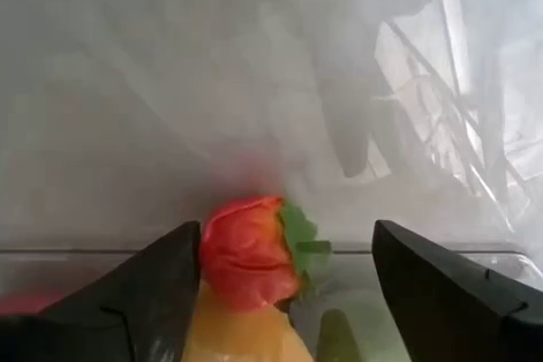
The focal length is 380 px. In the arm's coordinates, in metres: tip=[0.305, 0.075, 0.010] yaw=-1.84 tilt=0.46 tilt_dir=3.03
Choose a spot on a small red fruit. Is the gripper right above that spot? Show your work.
Small red fruit: at (247, 253)
Where the gripper would land: (290, 240)
Offset right in the image: about -0.013 m
Offset up in the image: about 0.010 m, ignoring height (the point only appears below the landing spot because of the viewpoint)
Image right, in the arm's axes = (cos(yaw), sin(yaw)) = (cos(-1.84), sin(-1.84)) = (-0.266, -0.964)
Image up, in the arm's axes = (-sin(yaw), cos(yaw)) = (0.964, -0.266)
Move = offset right * image right + offset up * image up = -0.013 * (-0.266, -0.964) + 0.010 * (0.964, -0.266) = (0.013, 0.010) m
Target = tip + move = (0.305, 0.075) + (0.013, 0.010) = (0.318, 0.085) m
Length of the move = sqrt(0.013^2 + 0.010^2) = 0.016 m
Lined up (within 0.02 m)? 0.016 < 0.02, so yes
